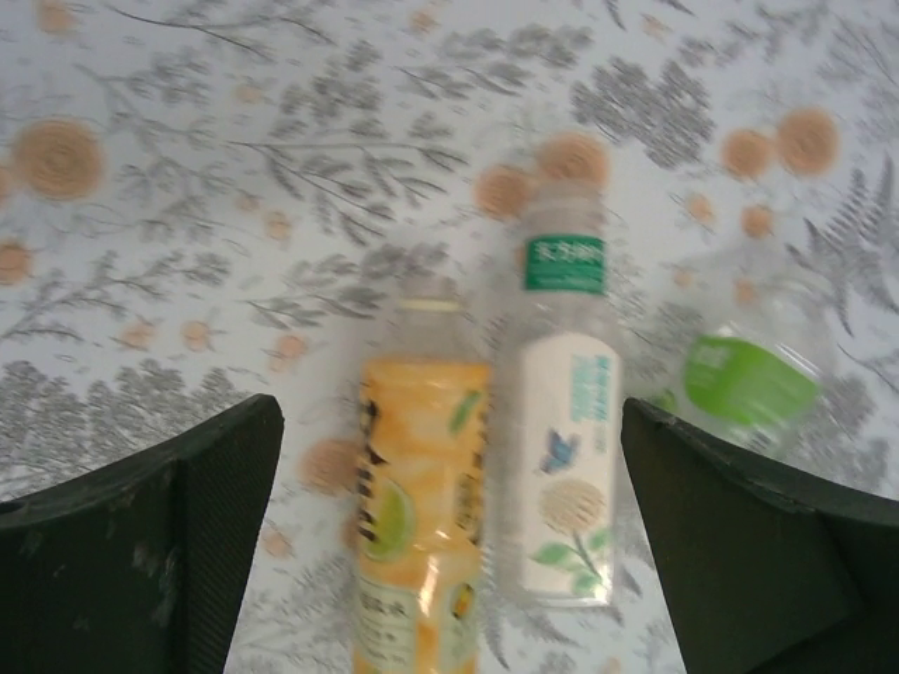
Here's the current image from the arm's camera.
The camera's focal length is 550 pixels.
As the camera sees it, getting the white-green label near (385,614) to the green-and-white label near (563,263) takes a move of 8 cm right, 16 cm up and 2 cm forward.
In the image, the green-and-white label near (563,263) is, relative to the yellow-orange bottle, on the right.
Vertical direction of the yellow-orange bottle from the green-and-white label near (563,263) in the frame: down
